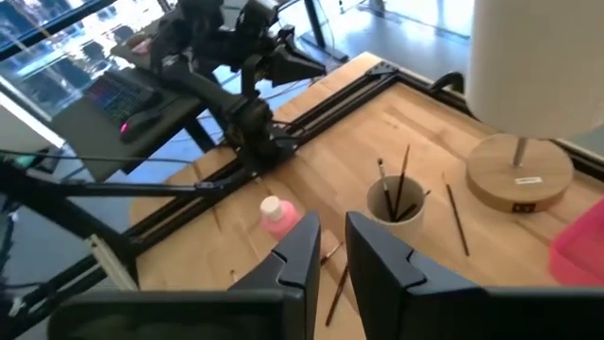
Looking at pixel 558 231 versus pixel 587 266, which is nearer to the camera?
pixel 587 266

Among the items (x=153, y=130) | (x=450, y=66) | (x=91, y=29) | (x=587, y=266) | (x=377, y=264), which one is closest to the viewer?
(x=377, y=264)

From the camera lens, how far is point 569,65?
0.270 m

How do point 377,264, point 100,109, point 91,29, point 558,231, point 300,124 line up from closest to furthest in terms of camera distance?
1. point 377,264
2. point 558,231
3. point 300,124
4. point 100,109
5. point 91,29

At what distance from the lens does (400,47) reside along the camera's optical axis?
2317 millimetres

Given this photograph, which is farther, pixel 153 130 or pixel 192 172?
pixel 153 130

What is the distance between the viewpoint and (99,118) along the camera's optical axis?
3.150 feet

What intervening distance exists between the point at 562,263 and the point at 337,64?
7.491 feet

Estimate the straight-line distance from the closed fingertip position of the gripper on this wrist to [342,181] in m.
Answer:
0.498

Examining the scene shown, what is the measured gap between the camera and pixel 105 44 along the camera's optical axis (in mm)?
2923

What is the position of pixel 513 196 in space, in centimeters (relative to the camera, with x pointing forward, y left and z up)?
(44.5, -30.1, -3.9)

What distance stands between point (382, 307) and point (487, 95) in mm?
357

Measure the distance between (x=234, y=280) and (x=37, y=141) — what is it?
3.346 metres

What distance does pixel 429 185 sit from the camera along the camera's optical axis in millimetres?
538

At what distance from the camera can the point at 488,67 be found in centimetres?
32.5

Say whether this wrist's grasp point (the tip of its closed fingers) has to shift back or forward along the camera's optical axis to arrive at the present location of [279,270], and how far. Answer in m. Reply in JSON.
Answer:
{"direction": "back", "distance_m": 0.046}

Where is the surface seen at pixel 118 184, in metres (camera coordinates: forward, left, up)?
(0.551, 0.345, -0.026)

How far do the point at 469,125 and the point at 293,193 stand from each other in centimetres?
37.1

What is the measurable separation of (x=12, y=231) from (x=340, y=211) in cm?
297.3

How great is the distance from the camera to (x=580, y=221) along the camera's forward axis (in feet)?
1.206

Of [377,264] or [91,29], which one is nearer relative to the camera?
[377,264]

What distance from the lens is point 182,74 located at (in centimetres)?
65.3

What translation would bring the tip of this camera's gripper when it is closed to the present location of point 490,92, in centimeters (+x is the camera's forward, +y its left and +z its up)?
(23.2, -19.4, 10.6)

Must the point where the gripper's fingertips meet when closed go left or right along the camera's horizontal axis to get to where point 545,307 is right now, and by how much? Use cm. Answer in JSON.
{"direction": "right", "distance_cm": 1.7}

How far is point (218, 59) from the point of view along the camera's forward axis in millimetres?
473

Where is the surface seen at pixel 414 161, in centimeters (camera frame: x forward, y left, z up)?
(58.2, -20.3, 1.7)

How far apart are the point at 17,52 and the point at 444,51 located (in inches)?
137.39
